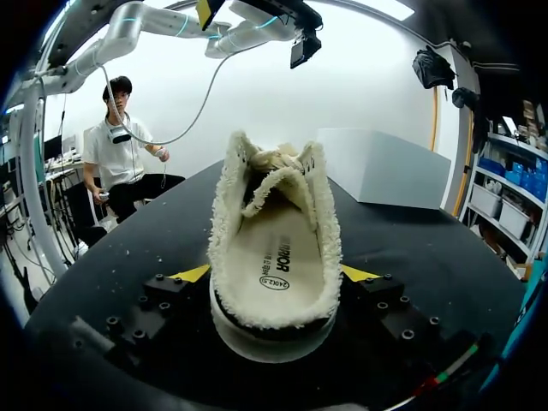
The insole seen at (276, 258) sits 12 centimeters from the camera.
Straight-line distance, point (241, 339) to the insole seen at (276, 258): 7 centimeters.
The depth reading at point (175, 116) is 121 centimeters.
